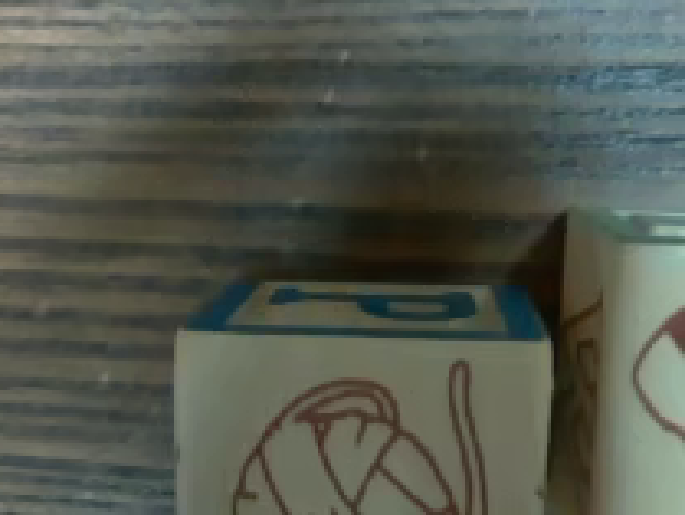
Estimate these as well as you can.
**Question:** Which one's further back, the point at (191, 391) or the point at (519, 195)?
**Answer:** The point at (519, 195)

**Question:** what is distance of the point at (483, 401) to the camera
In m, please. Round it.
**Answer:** Approximately 0.08 meters

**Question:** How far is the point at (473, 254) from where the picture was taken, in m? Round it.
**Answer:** Approximately 0.11 meters

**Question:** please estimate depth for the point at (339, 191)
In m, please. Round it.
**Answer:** Approximately 0.11 meters

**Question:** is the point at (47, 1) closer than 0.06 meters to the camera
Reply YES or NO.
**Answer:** NO

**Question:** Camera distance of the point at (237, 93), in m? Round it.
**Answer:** Approximately 0.11 meters

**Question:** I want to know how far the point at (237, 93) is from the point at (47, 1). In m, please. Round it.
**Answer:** Approximately 0.02 meters

